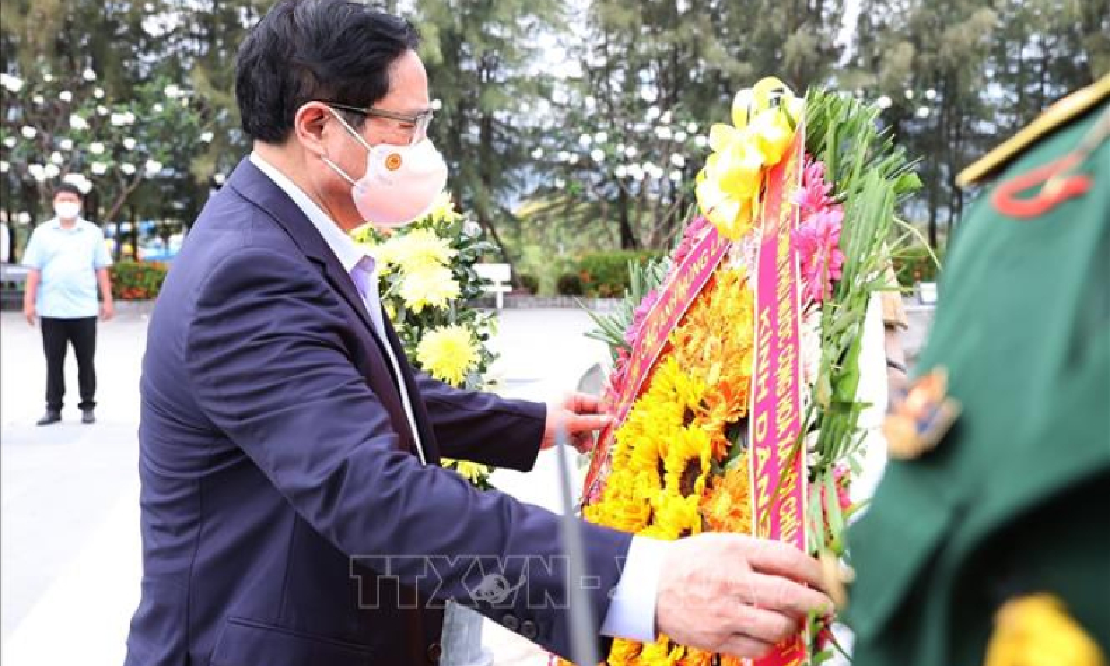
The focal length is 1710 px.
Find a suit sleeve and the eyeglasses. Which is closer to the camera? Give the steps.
Suit sleeve: at (361, 459), depth ≈ 155.8 cm
Eyeglasses: at (392, 115), depth ≈ 190.5 cm
Compare the depths: 155.8 < 190.5
Answer: suit sleeve
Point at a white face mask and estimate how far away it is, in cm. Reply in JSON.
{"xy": [395, 181], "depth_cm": 197.9}
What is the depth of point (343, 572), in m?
1.706
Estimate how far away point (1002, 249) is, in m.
1.104
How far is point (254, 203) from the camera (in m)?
1.789
